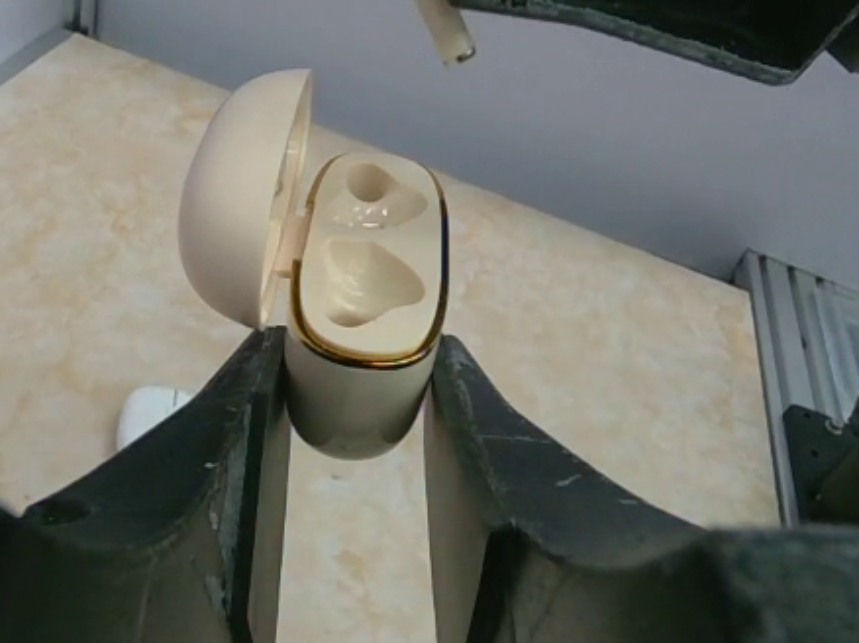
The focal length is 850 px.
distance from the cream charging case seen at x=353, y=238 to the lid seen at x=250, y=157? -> Approximately 19 millimeters
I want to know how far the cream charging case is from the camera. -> Approximately 125 millimeters
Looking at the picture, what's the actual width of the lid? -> Approximately 15 millimeters
